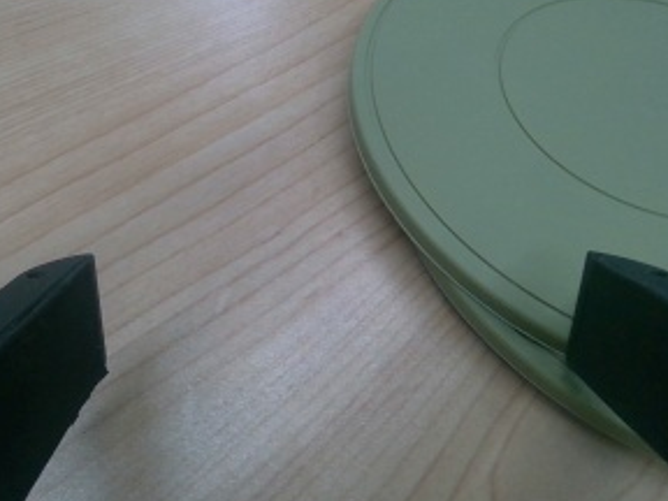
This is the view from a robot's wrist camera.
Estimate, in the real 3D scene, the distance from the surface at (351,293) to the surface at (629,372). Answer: That's roughly 0.058 metres.
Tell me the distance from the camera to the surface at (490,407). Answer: Maybe 0.113 metres.
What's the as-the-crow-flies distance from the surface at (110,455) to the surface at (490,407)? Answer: Around 0.081 metres.
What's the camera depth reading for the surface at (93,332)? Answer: I'd say 0.081 metres.
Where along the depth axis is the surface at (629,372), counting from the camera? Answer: About 0.083 metres.
